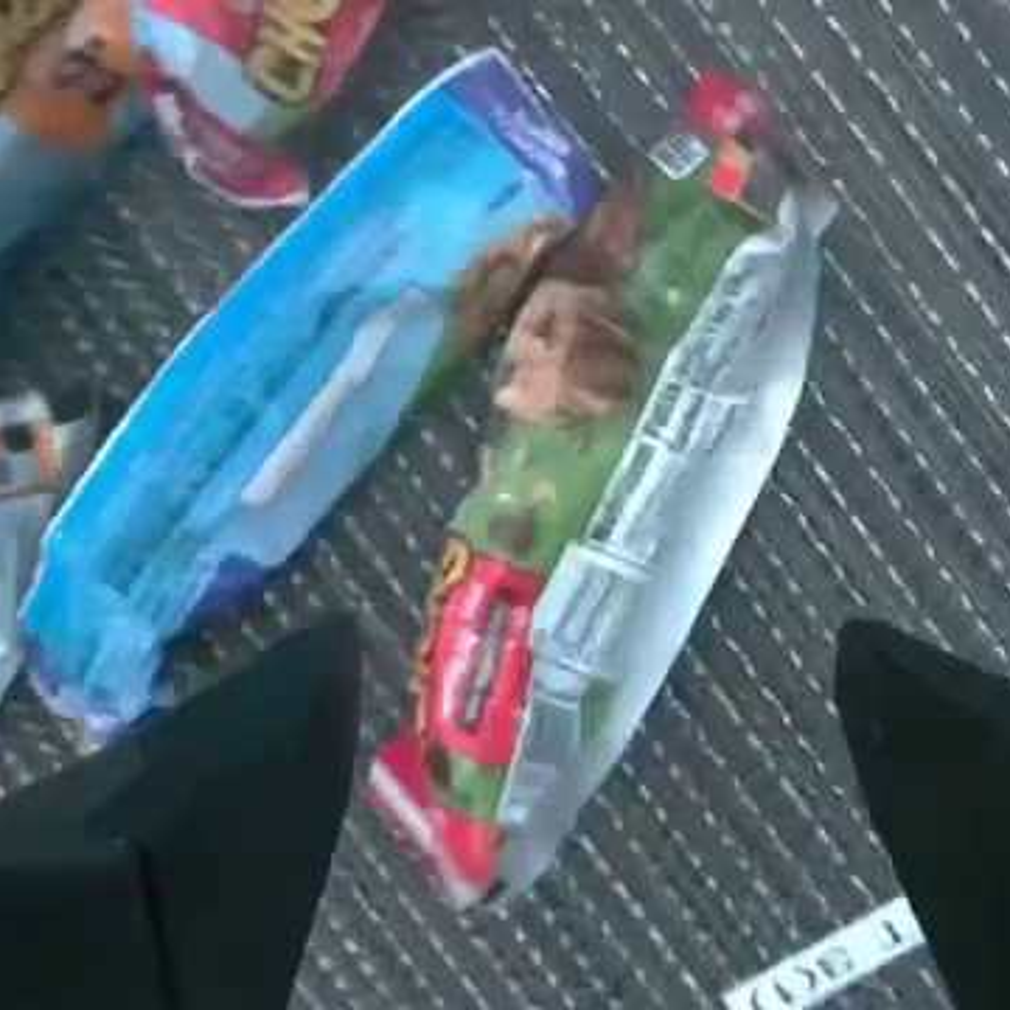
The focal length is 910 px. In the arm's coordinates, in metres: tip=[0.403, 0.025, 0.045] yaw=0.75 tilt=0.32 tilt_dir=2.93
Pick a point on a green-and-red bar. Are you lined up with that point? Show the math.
Green-and-red bar: pixel (601, 562)
Where the gripper would land: (635, 603)
Offset right in the image ≈ -0.004 m
Offset up in the image ≈ 0.007 m
Image right, in the arm's axes = (cos(yaw), sin(yaw)) = (cos(0.75), sin(0.75)) = (0.732, 0.682)
Image up, in the arm's axes = (-sin(yaw), cos(yaw)) = (-0.682, 0.732)
Move = offset right · image right + offset up · image up = -0.004 · (0.732, 0.682) + 0.007 · (-0.682, 0.732) = (-0.008, 0.002) m
Goal = tip + move = (0.403, 0.025) + (-0.008, 0.002) = (0.395, 0.027) m
Length of the move = √((-0.008)² + 0.002²) = 0.008 m
Lined up (within 0.02 m)? 0.008 < 0.02, so yes
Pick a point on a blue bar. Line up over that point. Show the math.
Blue bar: pixel (295, 422)
Where the gripper would land: (635, 603)
Offset right in the image ≈ -0.053 m
Offset up in the image ≈ 0.028 m
Image right, in the arm's axes = (cos(yaw), sin(yaw)) = (cos(0.75), sin(0.75)) = (0.732, 0.682)
Image up, in the arm's axes = (-sin(yaw), cos(yaw)) = (-0.682, 0.732)
Move = offset right · image right + offset up · image up = -0.053 · (0.732, 0.682) + 0.028 · (-0.682, 0.732) = (-0.058, -0.016) m
Goal = tip + move = (0.403, 0.025) + (-0.058, -0.016) = (0.345, 0.009) m
Length of the move = √((-0.058)² + (-0.016)²) = 0.060 m
Lined up to begin with (within 0.02 m)? 0.060 ≥ 0.02, so no
